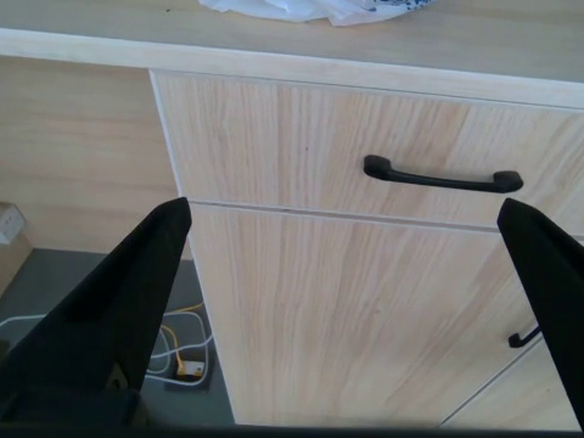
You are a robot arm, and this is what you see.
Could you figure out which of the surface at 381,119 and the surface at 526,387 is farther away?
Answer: surface at 526,387
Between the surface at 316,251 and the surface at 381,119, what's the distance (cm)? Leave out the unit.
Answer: 16.2
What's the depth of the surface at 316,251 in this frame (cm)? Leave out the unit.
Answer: 39.9
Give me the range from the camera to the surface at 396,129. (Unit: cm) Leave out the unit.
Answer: 28.1
